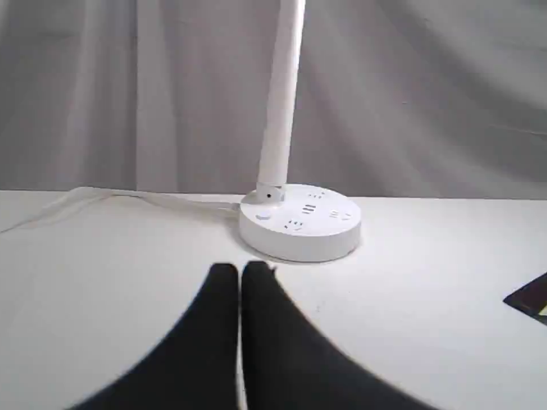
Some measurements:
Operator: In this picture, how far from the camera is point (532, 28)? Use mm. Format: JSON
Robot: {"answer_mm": 1492}
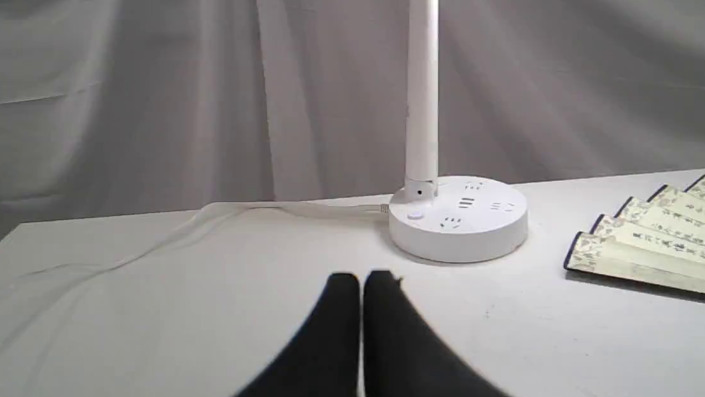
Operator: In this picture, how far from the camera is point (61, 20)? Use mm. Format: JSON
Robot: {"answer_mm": 1402}
